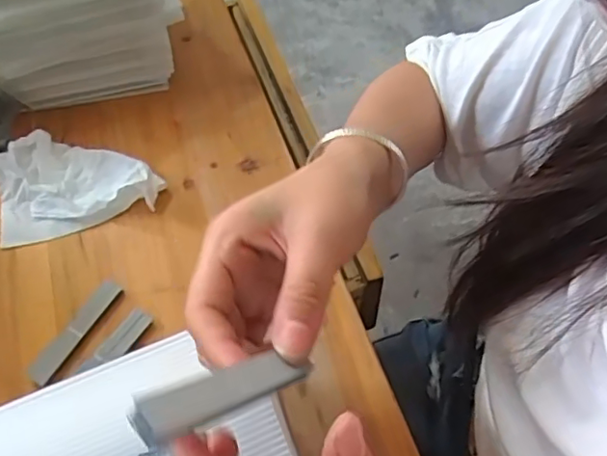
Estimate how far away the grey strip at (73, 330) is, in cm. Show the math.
Endpoints: (113, 281), (32, 382)
True size ≈ 9.2 cm
Size in pixels = √((113 − 32)² + (382 − 281)²) = 129 px
Focal length ≈ 570 px
Distance from the camera = focal length × true size ÷ size in pixels = 570 × 9.2 ÷ 129 = 40.7 cm
